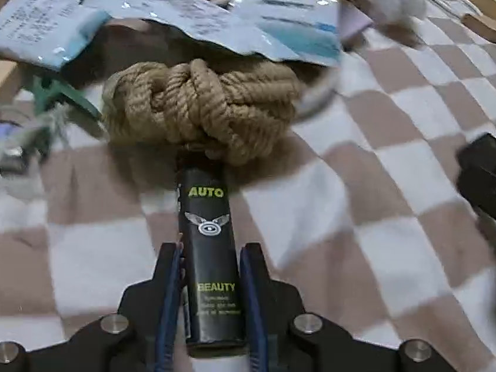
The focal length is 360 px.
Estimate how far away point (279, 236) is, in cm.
12.9
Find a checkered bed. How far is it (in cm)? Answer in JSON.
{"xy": [388, 137], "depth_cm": 16.9}
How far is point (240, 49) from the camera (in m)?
0.149
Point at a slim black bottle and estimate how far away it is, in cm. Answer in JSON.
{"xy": [212, 255], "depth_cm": 11.5}
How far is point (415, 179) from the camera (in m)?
0.154
